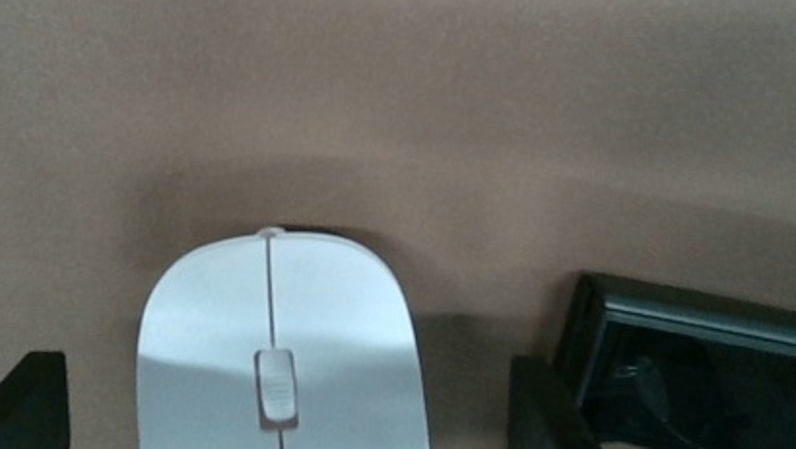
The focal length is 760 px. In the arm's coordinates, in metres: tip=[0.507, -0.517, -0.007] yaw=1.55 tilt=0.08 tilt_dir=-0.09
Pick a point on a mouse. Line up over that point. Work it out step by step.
Mouse: pixel (280, 393)
Spot straight below the gripper: (289, 400)
Gap right in the picture ≈ 0.001 m
Gap up in the picture ≈ 0.014 m
Picture right, in the arm's axes = (cos(yaw), sin(yaw)) = (cos(1.55), sin(1.55)) = (0.021, 1.000)
Picture up, in the arm's axes = (-sin(yaw), cos(yaw)) = (-1.000, 0.021)
Move = gap right · picture right + gap up · picture up = 0.001 · (0.021, 1.000) + 0.014 · (-1.000, 0.021) = (-0.014, 0.001) m
New position = tip + move = (0.507, -0.517) + (-0.014, 0.001) = (0.493, -0.516) m
Length of the move = √((-0.014)² + 0.001²) = 0.014 m
Lined up to begin with (within 0.02 m)? 0.014 < 0.02, so yes
